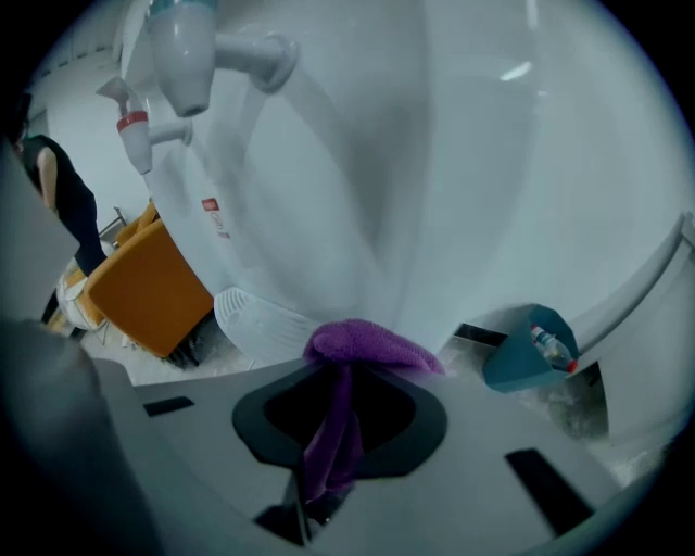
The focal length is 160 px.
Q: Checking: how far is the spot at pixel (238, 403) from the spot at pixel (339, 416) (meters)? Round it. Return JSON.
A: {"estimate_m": 0.08}
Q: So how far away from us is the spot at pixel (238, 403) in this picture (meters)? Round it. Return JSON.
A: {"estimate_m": 0.05}
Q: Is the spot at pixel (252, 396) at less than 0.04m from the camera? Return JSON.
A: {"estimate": false}
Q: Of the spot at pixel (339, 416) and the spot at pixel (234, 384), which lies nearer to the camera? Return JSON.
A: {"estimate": "spot at pixel (234, 384)"}
